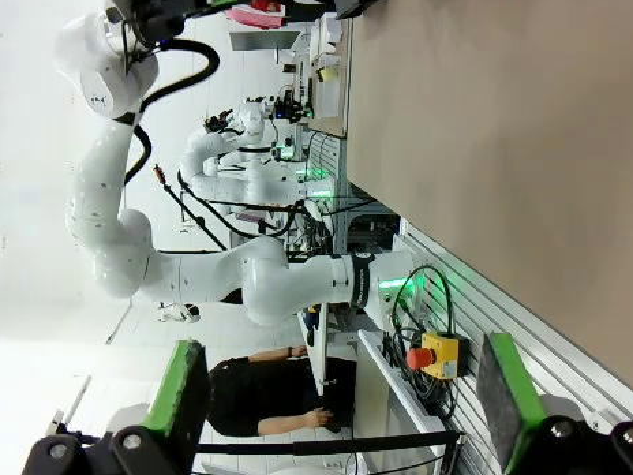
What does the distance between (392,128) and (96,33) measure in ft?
1.762

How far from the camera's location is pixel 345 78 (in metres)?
1.969

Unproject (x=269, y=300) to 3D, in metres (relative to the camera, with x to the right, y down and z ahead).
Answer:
(-0.100, 0.135, 1.042)

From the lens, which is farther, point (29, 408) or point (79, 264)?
point (79, 264)

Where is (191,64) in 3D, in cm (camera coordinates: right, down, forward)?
(-118.0, -161.0, 434.4)

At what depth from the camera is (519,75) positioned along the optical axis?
444mm

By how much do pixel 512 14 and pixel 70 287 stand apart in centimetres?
473.7

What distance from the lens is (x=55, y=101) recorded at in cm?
399.2

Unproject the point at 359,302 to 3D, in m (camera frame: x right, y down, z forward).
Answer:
(0.097, 0.148, 1.116)

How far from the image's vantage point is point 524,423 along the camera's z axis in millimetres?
96

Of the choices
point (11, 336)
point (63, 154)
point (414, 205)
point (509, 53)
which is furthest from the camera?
point (63, 154)

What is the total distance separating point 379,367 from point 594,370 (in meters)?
0.735

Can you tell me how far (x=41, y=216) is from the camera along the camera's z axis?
13.657 ft

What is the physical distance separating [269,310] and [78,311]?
3857 millimetres

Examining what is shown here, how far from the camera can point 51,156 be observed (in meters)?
4.081

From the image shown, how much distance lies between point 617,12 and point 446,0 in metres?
0.358

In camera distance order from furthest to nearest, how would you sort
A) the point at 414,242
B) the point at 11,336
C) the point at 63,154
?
1. the point at 63,154
2. the point at 11,336
3. the point at 414,242

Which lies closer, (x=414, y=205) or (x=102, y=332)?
(x=414, y=205)

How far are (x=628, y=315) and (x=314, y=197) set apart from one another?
2.056m

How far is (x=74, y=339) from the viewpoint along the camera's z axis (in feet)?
12.590

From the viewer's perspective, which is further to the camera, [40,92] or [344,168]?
[40,92]

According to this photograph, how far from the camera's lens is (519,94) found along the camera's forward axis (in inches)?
17.63

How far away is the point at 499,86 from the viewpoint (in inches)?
19.03
